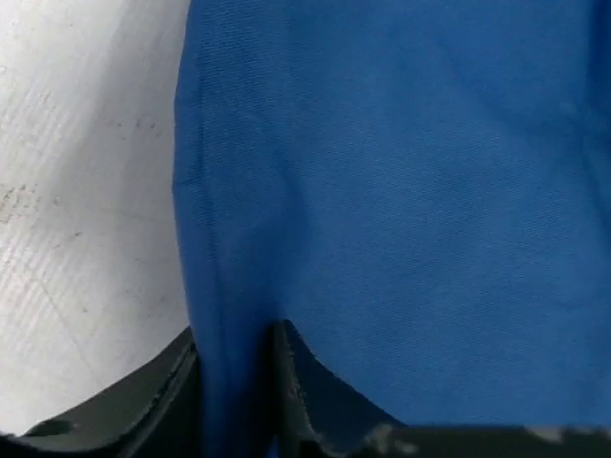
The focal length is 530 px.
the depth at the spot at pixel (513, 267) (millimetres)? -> 205
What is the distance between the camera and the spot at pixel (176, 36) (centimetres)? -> 18.5
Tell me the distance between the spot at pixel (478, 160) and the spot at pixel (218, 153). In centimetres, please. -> 9.7
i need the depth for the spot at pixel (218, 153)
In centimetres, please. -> 15.4
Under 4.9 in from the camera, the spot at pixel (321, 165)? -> No
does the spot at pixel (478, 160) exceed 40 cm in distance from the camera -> No
